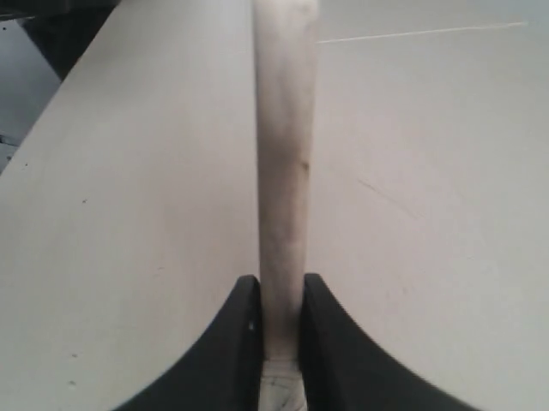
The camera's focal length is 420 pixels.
Pixel (323, 213) is at a depth of 13.8 inches.
As the crow flies, pixel (323, 213) to pixel (60, 73) is 43.1 inches.
Of the pair pixel (33, 314) and pixel (184, 177), the one farther out is pixel (184, 177).
Pixel (135, 309) sits 11.4 inches from the camera.
